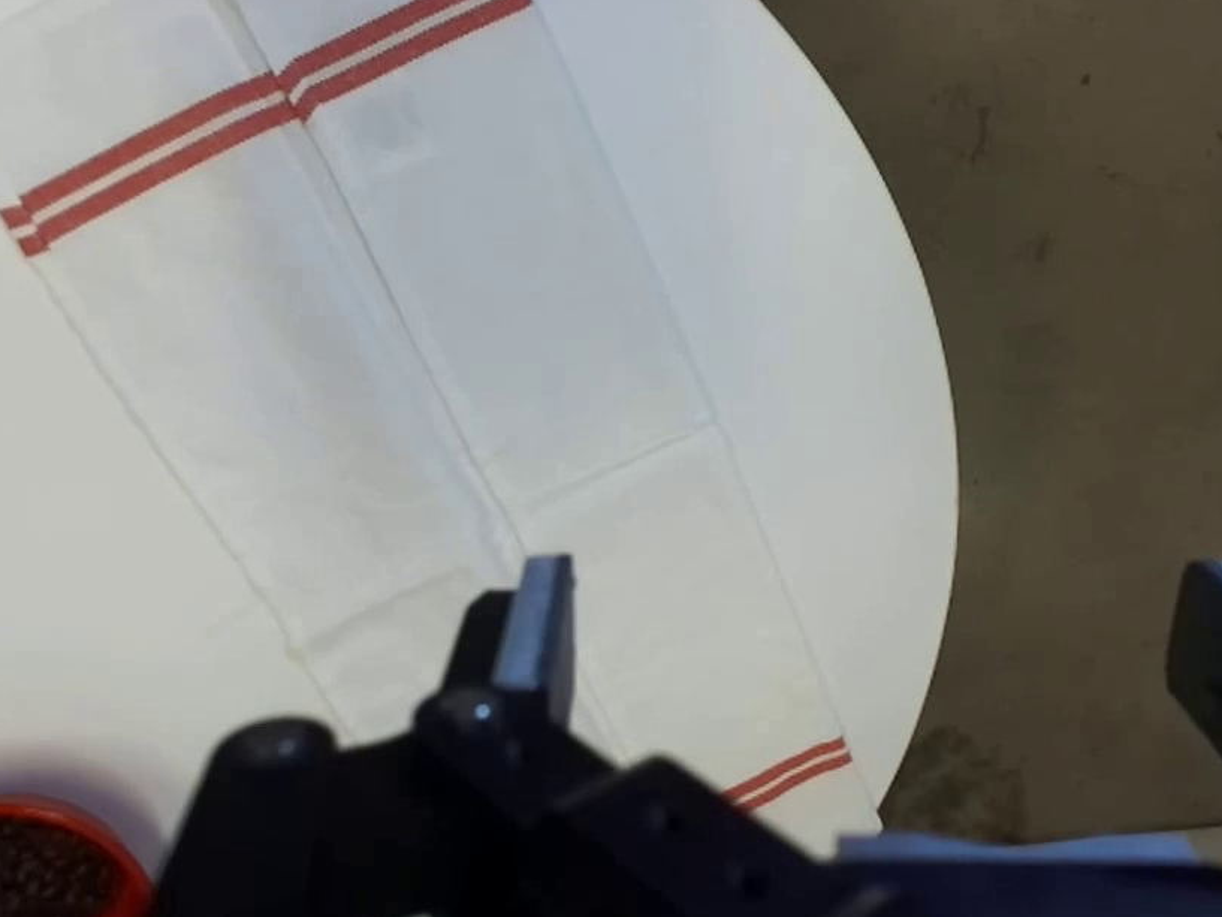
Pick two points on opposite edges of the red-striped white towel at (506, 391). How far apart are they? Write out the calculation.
Actual span ≈ 26.8 cm
Edge pixels: (220, 531), (669, 313)
Span in the image = √((669 − 220)² + (531 − 313)²) = 499 px
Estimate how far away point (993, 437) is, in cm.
151.7
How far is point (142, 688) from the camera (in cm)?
60.5
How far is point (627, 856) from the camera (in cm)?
8.7
